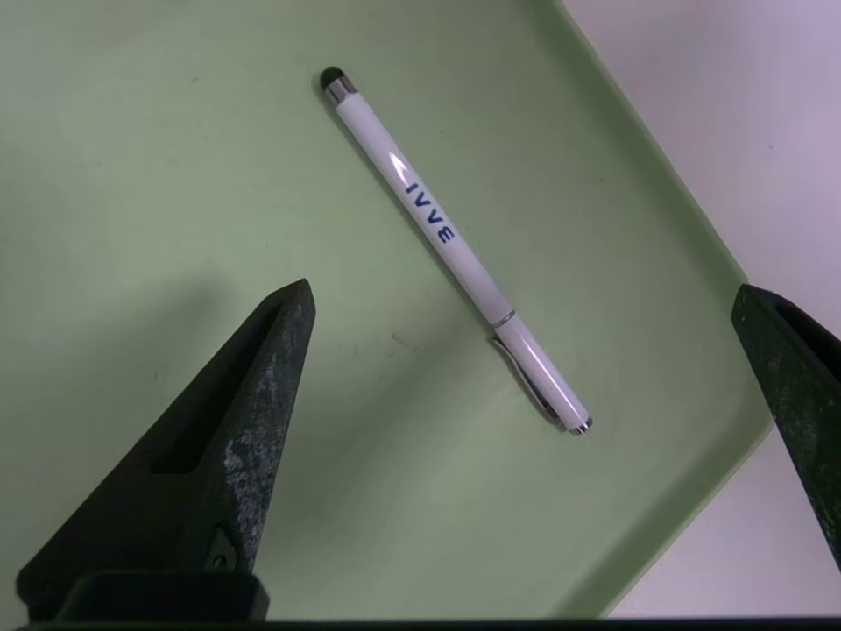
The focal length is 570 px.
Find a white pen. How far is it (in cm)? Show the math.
Pixel: (547, 386)
Edge pixels: (322, 72), (580, 433)
Apparent span = sqrt((580 - 322)^2 + (433 - 72)^2) = 444 px
True span: about 13.8 cm
Depth = focal length * true span / apparent span = 570 * 13.8 / 444 = 17.7 cm
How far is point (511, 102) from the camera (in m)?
0.19
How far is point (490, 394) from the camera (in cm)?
18.6
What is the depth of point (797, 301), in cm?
22.6
